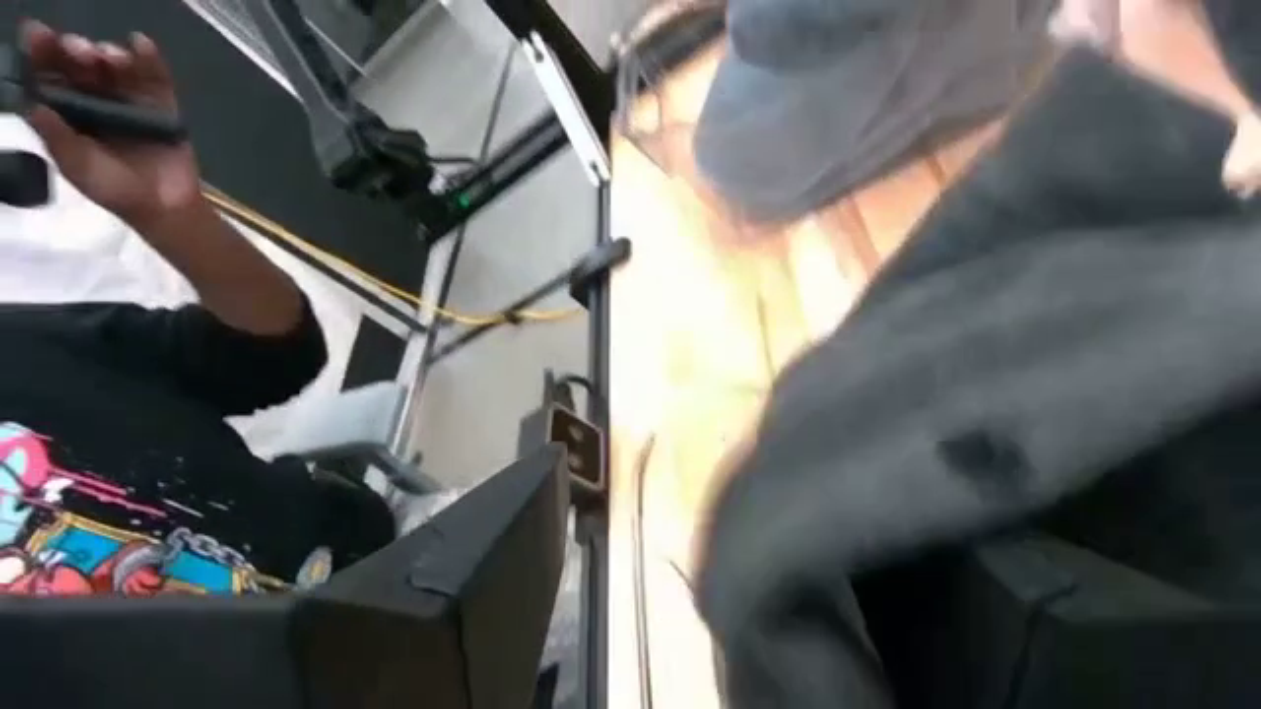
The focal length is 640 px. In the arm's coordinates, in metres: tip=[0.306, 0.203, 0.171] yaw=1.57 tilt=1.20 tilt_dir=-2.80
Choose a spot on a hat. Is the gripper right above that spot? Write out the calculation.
Hat: pixel (856, 77)
Spot straight below the gripper: (1013, 679)
Offset right in the picture ≈ 0.042 m (measured parallel to the ground, though from here the point appears left of the landing spot)
Offset up in the picture ≈ 0.251 m
Picture right, in the arm's axes = (cos(yaw), sin(yaw)) = (cos(1.57), sin(1.57)) = (0.001, 1.000)
Picture up, in the arm's axes = (-sin(yaw), cos(yaw)) = (-1.000, 0.001)
Move = offset right · picture right + offset up · picture up = 0.042 · (0.001, 1.000) + 0.251 · (-1.000, 0.001) = (-0.251, 0.042) m
Target = tip + move = (0.306, 0.203) + (-0.251, 0.042) = (0.055, 0.245) m
Length of the move = √((-0.251)² + 0.042²) = 0.254 m
Lined up (within 0.02 m)? 0.254 ≥ 0.02, so no
